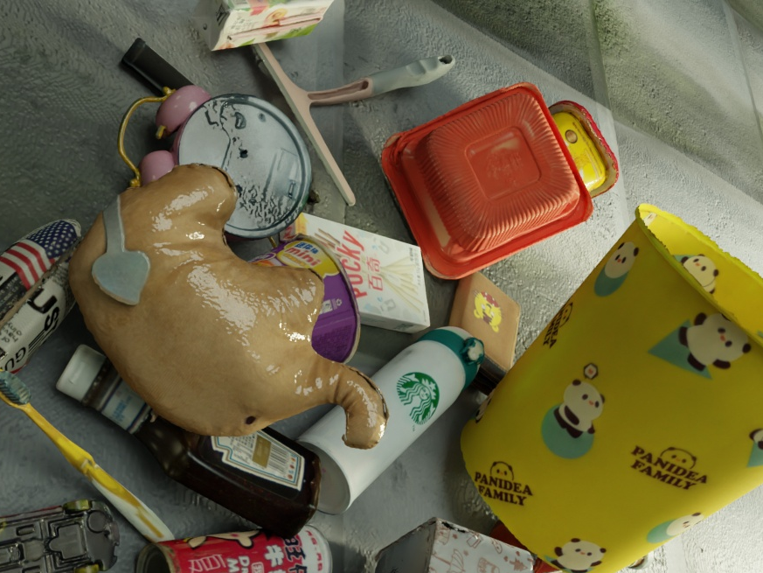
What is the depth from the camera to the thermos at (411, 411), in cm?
68.2
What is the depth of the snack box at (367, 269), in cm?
73.9
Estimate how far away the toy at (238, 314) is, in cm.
51.7
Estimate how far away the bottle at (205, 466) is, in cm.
56.1
